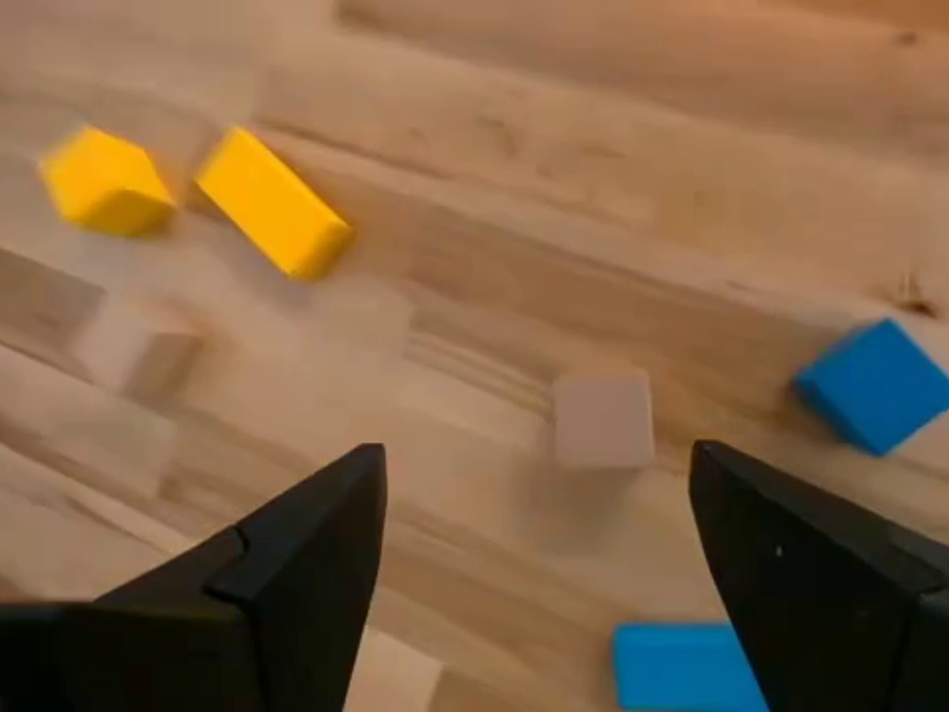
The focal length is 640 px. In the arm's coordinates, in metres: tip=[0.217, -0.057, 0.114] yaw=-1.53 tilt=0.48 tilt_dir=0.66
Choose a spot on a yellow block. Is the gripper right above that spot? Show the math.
Yellow block: pixel (289, 224)
Spot straight below the gripper: (614, 420)
Offset right in the image: about -0.123 m
Offset up in the image: about 0.074 m
Image right, in the arm's axes = (cos(yaw), sin(yaw)) = (cos(-1.53), sin(-1.53)) = (0.041, -0.999)
Image up, in the arm's axes = (-sin(yaw), cos(yaw)) = (0.999, 0.041)
Move = offset right * image right + offset up * image up = -0.123 * (0.041, -0.999) + 0.074 * (0.999, 0.041) = (0.069, 0.126) m
Target = tip + move = (0.217, -0.057) + (0.069, 0.126) = (0.286, 0.069) m
Distance to move = sqrt(0.069^2 + 0.126^2) = 0.144 m
Lined up (within 0.02 m)? 0.144 >= 0.02, so no
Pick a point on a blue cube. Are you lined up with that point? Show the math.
Blue cube: pixel (874, 386)
Spot straight below the gripper: (614, 420)
Offset right in the image: about 0.077 m
Offset up in the image: about 0.013 m
Image right, in the arm's axes = (cos(yaw), sin(yaw)) = (cos(-1.53), sin(-1.53)) = (0.041, -0.999)
Image up, in the arm's axes = (-sin(yaw), cos(yaw)) = (0.999, 0.041)
Move = offset right * image right + offset up * image up = 0.077 * (0.041, -0.999) + 0.013 * (0.999, 0.041) = (0.016, -0.076) m
Target = tip + move = (0.217, -0.057) + (0.016, -0.076) = (0.233, -0.133) m
Distance to move = sqrt(0.016^2 + (-0.076)^2) = 0.078 m
Lined up (within 0.02 m)? 0.078 >= 0.02, so no
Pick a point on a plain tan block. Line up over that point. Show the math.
Plain tan block: pixel (602, 396)
Spot straight below the gripper: (614, 420)
Offset right in the image: about -0.004 m
Offset up in the image: about 0.008 m
Image right, in the arm's axes = (cos(yaw), sin(yaw)) = (cos(-1.53), sin(-1.53)) = (0.041, -0.999)
Image up, in the arm's axes = (-sin(yaw), cos(yaw)) = (0.999, 0.041)
Move = offset right * image right + offset up * image up = -0.004 * (0.041, -0.999) + 0.008 * (0.999, 0.041) = (0.008, 0.004) m
Target = tip + move = (0.217, -0.057) + (0.008, 0.004) = (0.225, -0.053) m
Distance to move = sqrt(0.008^2 + 0.004^2) = 0.009 m
Already lined up (within 0.02 m)? 0.009 < 0.02, so yes
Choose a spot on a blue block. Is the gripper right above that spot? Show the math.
Blue block: pixel (681, 665)
Spot straight below the gripper: (614, 420)
Offset right in the image: about 0.022 m
Offset up in the image: about -0.082 m
Image right, in the arm's axes = (cos(yaw), sin(yaw)) = (cos(-1.53), sin(-1.53)) = (0.041, -0.999)
Image up, in the arm's axes = (-sin(yaw), cos(yaw)) = (0.999, 0.041)
Move = offset right * image right + offset up * image up = 0.022 * (0.041, -0.999) + (-0.082) * (0.999, 0.041) = (-0.081, -0.025) m
Target = tip + move = (0.217, -0.057) + (-0.081, -0.025) = (0.136, -0.082) m
Distance to move = sqrt((-0.081)^2 + (-0.025)^2) = 0.085 m
Lined up (within 0.02 m)? 0.085 >= 0.02, so no
